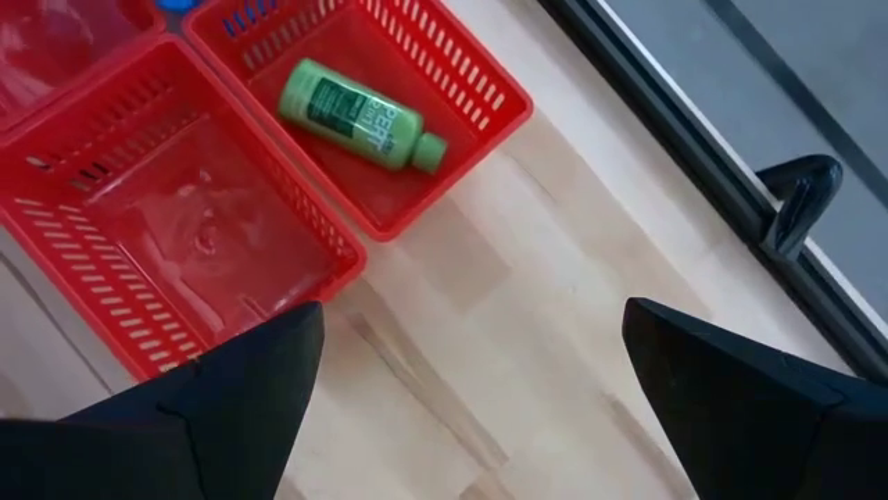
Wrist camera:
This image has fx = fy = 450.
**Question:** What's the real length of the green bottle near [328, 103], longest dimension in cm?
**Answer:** 9.6 centimeters

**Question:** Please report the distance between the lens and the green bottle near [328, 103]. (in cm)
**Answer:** 25.3 centimeters

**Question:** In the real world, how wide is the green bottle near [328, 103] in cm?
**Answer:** 3.6 centimeters

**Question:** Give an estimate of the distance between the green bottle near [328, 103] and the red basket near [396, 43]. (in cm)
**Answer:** 7.0 centimeters

